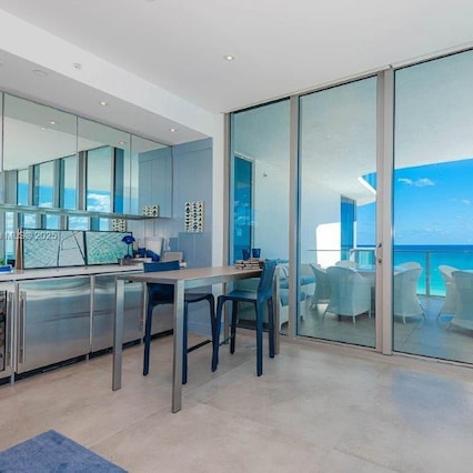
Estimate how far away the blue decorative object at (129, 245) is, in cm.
416.6
